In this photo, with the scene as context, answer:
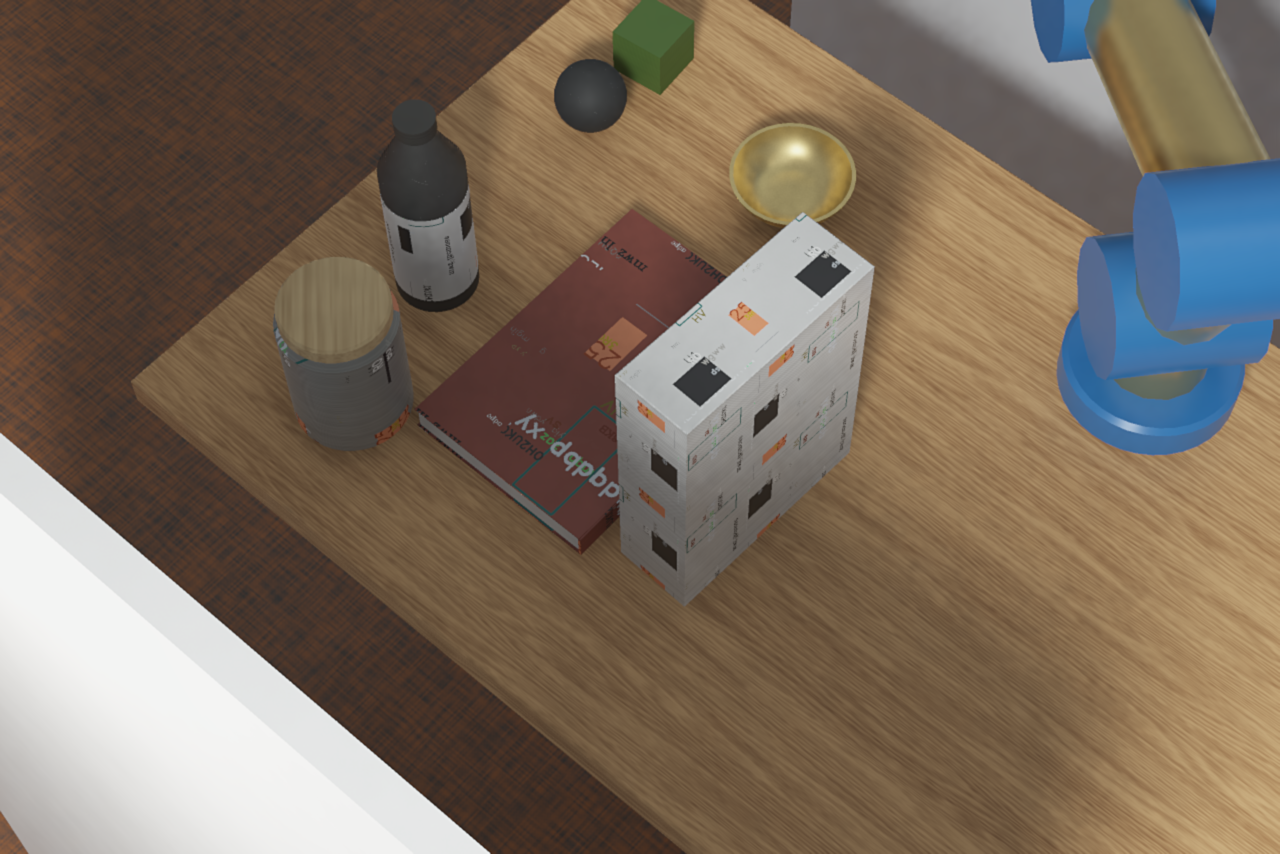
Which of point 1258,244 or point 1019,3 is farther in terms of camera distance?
point 1019,3

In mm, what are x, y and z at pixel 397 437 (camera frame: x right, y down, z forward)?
(-175, 8, 1703)

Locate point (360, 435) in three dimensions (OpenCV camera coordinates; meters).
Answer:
(-0.198, 0.006, 1.674)

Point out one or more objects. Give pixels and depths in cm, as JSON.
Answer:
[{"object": "bottle", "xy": [427, 212], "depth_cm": 164.9}, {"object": "box", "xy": [740, 406], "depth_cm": 146.7}]

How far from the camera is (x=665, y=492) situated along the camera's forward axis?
59.70 inches

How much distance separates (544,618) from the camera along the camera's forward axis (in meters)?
1.63

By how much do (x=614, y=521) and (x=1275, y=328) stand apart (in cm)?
74.7

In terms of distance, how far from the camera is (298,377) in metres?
1.62

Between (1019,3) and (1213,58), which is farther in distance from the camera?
(1019,3)

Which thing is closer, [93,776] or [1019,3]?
[93,776]

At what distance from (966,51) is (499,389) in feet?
2.21

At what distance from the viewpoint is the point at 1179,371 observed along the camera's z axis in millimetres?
1626

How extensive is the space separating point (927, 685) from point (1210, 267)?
0.36m

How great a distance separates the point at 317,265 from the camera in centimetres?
162.1

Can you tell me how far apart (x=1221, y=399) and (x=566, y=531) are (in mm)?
473

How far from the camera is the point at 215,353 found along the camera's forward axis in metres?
1.74

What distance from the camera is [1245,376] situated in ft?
5.65

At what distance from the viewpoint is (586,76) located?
5.899ft
